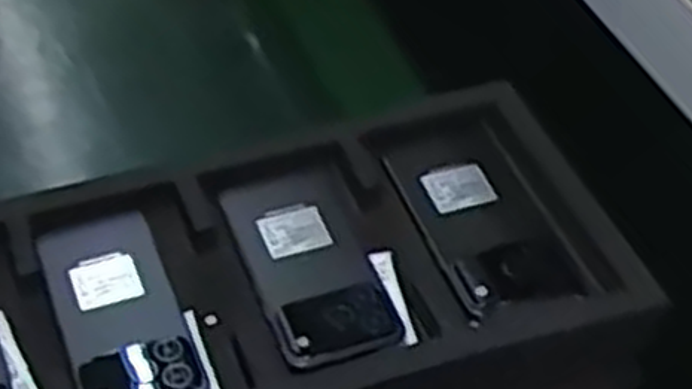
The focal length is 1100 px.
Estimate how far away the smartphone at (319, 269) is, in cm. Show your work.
Opposite edges: (279, 177), (355, 357)
Actual size parallel to the image plane ~ 12.3 cm
Size in the image = sqrt((355 - 279)**2 + (357 - 177)**2) = 195 px
Distance = focal length * actual size / size in the image = 1100 * 12.3 / 195 = 69.4 cm
